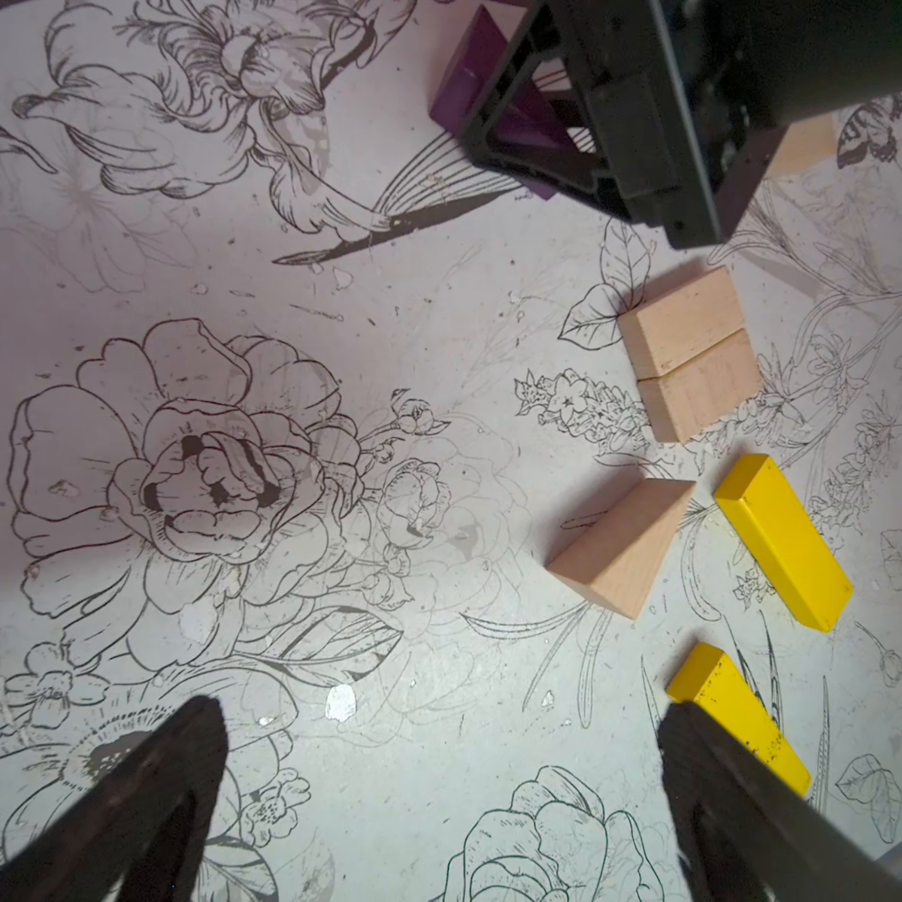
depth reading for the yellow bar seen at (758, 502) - 242 millimeters.
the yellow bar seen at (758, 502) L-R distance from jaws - Right: 149 millimeters.
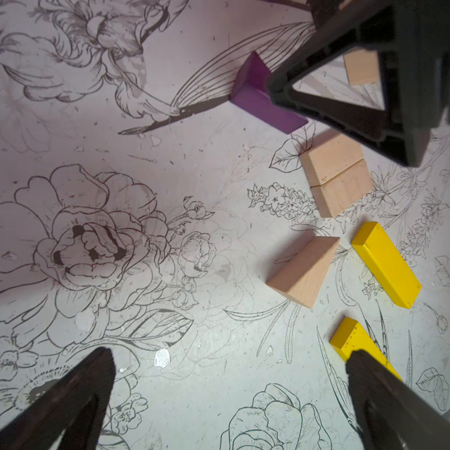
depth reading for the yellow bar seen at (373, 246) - 241 millimeters.
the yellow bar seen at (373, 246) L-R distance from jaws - Right: 134 millimeters.
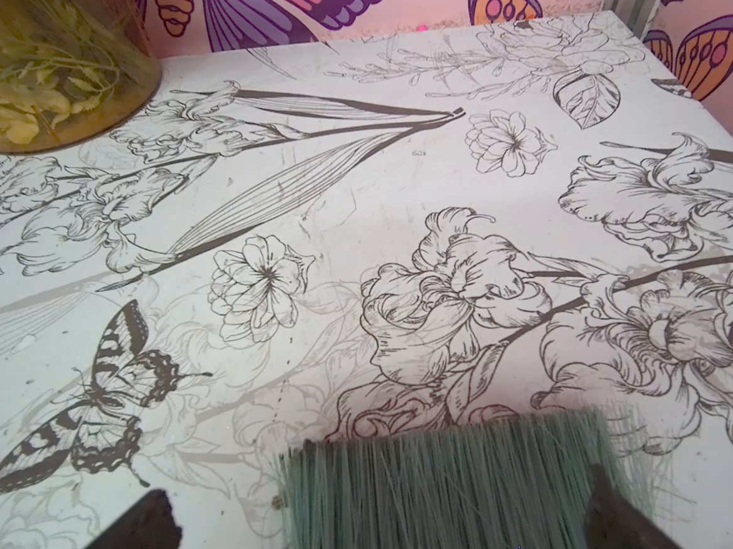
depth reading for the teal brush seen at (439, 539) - 144 millimeters.
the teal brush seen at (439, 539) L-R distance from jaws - Right: 20 millimeters.
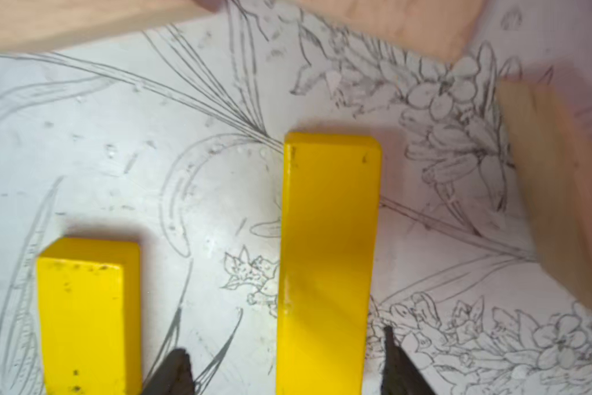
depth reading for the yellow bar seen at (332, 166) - 119 millimeters.
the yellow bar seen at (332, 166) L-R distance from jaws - Right: 13 millimeters.
